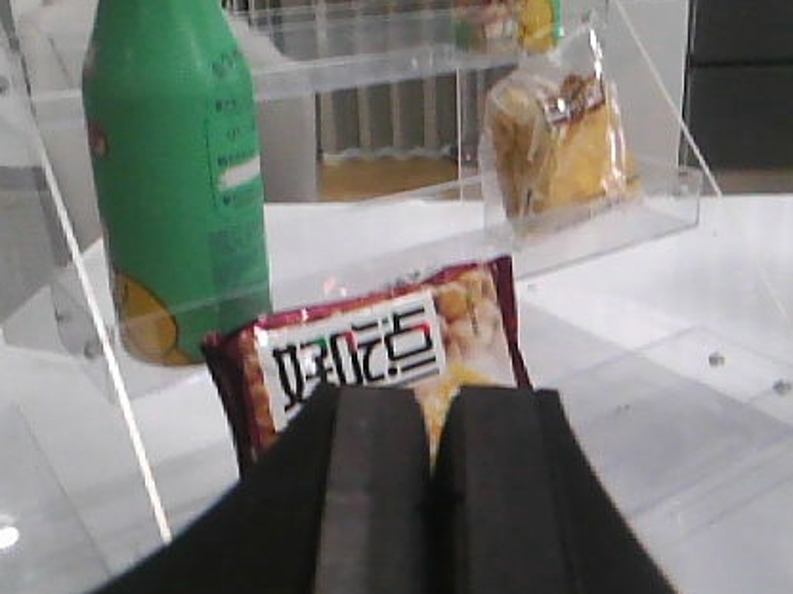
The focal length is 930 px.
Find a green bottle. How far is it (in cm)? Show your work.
Pixel: (171, 109)
Edges: (85, 101), (248, 79)
Span in pixels = sqrt((248 - 85)^2 + (101 - 79)^2) = 164 px
Real span: about 6.1 cm
Depth = focal length * real span / span in pixels = 930 * 6.1 / 164 = 34.6 cm
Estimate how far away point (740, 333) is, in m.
0.639
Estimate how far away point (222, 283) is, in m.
0.378
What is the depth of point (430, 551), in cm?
8.6
